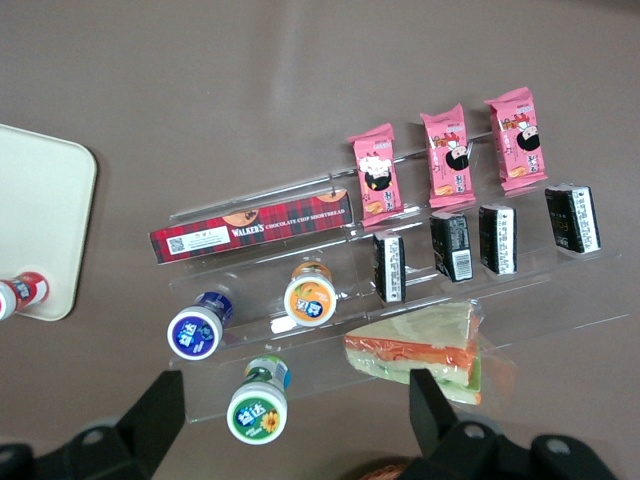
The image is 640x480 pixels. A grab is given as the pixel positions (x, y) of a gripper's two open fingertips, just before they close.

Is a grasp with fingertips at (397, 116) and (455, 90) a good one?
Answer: No

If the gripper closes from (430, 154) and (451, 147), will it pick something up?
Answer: No

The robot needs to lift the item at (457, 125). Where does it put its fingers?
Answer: [[411, 173], [472, 144]]

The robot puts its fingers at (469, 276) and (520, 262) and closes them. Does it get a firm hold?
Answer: Yes

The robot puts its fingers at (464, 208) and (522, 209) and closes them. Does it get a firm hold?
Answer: Yes

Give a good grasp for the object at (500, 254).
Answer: [[467, 242], [520, 241]]

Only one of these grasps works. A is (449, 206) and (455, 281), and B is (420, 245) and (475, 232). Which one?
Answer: B

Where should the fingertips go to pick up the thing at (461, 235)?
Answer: [[422, 246], [475, 242]]

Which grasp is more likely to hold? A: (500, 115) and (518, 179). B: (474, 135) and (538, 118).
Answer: B

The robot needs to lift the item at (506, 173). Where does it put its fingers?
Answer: [[477, 152], [542, 142]]

